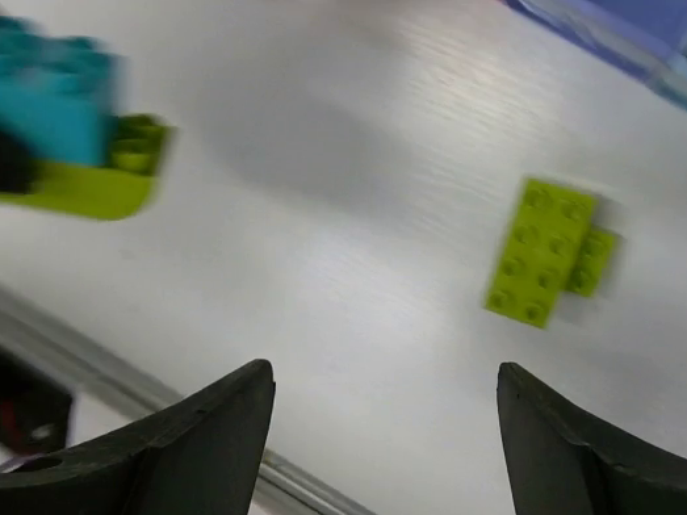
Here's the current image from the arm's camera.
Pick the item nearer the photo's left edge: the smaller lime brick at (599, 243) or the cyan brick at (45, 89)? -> the cyan brick
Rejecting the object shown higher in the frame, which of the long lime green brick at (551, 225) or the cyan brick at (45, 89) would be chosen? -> the long lime green brick
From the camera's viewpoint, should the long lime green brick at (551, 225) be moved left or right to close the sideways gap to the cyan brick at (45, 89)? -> left
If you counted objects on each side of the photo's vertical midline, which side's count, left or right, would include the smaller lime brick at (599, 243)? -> right
